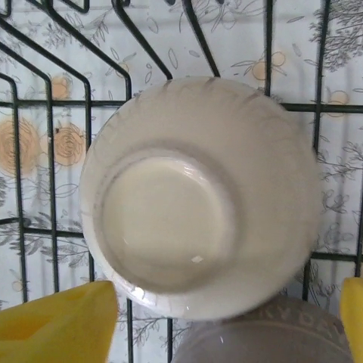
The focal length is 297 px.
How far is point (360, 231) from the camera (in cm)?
17.1
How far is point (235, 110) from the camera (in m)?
0.108
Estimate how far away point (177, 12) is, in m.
0.179
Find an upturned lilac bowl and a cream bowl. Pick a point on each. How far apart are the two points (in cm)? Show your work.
Upturned lilac bowl: pixel (284, 336), depth ≈ 12.8 cm
Cream bowl: pixel (201, 196), depth ≈ 9.3 cm
Gap across the image ≈ 7.1 cm
Depth gap = 12.8 - 9.3 = 3.5 cm
Total distance = √(gap across the image² + depth gap²) = √(7.1² + 3.5²) = 7.9 cm
